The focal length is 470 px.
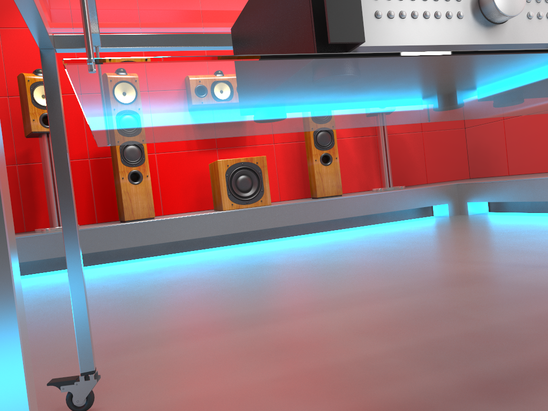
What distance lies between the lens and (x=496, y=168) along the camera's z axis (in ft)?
14.3

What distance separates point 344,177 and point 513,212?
1.42m

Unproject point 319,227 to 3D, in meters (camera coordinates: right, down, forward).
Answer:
(0.35, 0.17, 3.58)

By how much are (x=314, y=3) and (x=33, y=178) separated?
140 inches

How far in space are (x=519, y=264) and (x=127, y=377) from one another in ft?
4.51

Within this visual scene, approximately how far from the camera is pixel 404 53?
45cm

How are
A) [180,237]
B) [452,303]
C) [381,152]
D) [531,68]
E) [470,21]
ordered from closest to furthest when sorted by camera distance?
[470,21] → [531,68] → [452,303] → [180,237] → [381,152]

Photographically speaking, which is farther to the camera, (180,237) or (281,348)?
(180,237)

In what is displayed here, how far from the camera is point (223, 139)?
3961 mm

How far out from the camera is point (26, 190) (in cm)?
351

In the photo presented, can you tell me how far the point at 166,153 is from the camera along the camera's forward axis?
3.82m

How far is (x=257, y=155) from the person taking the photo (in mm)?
4049

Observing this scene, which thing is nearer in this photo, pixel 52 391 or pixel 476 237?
pixel 52 391

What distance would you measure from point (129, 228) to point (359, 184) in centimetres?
220

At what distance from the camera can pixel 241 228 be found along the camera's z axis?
10.5 ft

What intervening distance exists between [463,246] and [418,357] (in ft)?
4.63

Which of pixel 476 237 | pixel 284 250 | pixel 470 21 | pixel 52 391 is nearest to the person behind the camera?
pixel 470 21

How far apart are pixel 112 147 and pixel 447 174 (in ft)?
10.2

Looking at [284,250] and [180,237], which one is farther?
[180,237]

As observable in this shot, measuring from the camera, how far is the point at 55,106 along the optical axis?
832 mm

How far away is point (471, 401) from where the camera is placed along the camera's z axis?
2.43ft

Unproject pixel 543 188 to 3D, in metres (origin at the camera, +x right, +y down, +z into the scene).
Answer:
(1.68, -0.11, 2.96)

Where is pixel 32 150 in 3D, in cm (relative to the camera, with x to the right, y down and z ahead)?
(-179, -41, 352)
